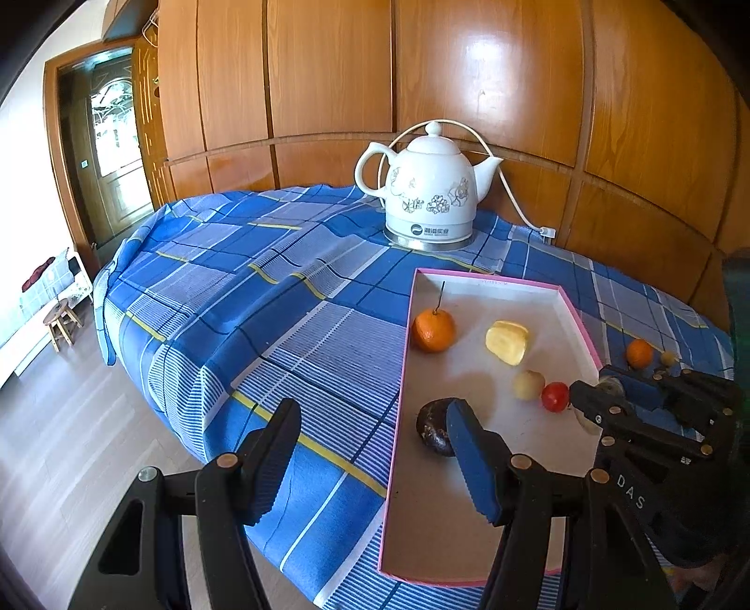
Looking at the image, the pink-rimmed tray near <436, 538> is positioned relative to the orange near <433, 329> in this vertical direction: down.
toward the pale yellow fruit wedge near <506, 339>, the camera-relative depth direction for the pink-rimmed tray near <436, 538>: farther
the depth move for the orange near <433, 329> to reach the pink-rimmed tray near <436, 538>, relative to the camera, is closer
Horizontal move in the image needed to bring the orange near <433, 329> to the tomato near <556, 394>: right.
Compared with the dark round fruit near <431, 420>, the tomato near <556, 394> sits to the right in the photo.
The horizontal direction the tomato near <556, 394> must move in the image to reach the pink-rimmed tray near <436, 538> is left.
